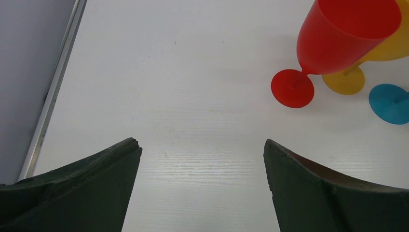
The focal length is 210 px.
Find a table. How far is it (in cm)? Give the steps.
Position in the image: (193, 97)
Edge pixels: (52, 116), (377, 116)
Span in the image = 377 - 52 = 325 px
Physical span ≈ 54.3 cm
Depth = focal length × physical span / span in the image = 210 × 54.3 / 325 = 35.1 cm
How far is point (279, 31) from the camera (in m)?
0.41
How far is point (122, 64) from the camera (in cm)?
38.2
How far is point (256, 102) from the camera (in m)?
0.35
